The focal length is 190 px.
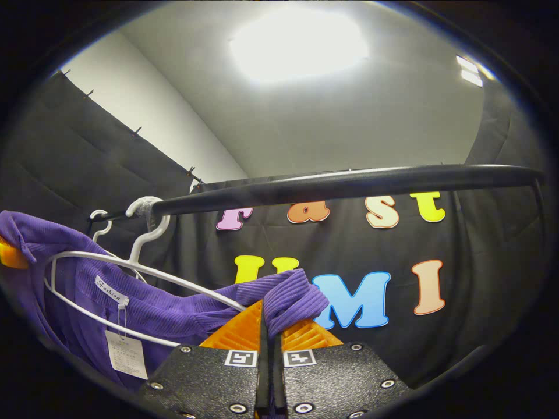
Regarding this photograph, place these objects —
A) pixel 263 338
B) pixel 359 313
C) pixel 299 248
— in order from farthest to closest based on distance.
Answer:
pixel 299 248, pixel 359 313, pixel 263 338

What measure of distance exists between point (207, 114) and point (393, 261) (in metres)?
2.523

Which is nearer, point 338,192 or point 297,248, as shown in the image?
point 338,192

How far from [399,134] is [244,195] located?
2719mm

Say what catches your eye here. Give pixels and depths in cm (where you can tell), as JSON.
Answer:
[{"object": "sweater", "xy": [158, 308]}, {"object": "white tag", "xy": [127, 354]}, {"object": "rail", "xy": [350, 183], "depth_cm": 10.0}, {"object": "hanger", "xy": [141, 270]}]

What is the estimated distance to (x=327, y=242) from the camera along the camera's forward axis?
32.90 inches

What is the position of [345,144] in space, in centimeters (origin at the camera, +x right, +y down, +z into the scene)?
(92.9, -103.5, 234.4)

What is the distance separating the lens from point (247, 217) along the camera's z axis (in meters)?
1.041

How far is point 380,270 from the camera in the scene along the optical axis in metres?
0.667

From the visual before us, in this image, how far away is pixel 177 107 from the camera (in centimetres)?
156.9

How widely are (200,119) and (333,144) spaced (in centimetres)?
181.7

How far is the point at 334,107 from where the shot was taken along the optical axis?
5.914ft

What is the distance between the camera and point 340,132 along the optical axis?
2.169 meters

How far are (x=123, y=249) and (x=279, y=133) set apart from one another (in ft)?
7.482

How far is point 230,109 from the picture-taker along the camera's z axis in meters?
1.908

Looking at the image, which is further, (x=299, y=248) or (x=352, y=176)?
(x=299, y=248)

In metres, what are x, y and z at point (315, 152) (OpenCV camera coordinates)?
(0.533, -0.947, 2.596)

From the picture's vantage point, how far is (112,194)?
72.7 centimetres
